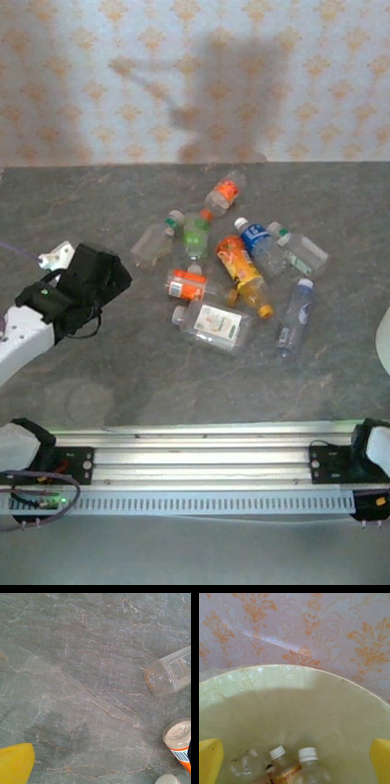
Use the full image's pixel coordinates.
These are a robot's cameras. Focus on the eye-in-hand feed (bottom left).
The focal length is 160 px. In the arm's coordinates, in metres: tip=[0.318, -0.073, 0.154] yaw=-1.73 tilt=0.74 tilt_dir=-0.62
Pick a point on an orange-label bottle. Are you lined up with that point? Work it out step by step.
Orange-label bottle: at (181, 742)
Going straight down, the gripper lands at: (73, 731)
Offset right in the image ≈ 0.144 m
Offset up in the image ≈ -0.016 m
Image right, in the arm's axes = (cos(yaw), sin(yaw)) = (cos(-1.73), sin(-1.73)) = (-0.159, -0.987)
Image up, in the arm's axes = (-sin(yaw), cos(yaw)) = (0.987, -0.159)
Move = offset right · image right + offset up · image up = 0.144 · (-0.159, -0.987) + (-0.016) · (0.987, -0.159) = (-0.039, -0.140) m
Target = tip + move = (0.318, -0.073) + (-0.039, -0.140) = (0.279, -0.213) m
Length of the move = √((-0.039)² + (-0.140)²) = 0.145 m
Lined up (within 0.02 m)? 0.145 ≥ 0.02, so no
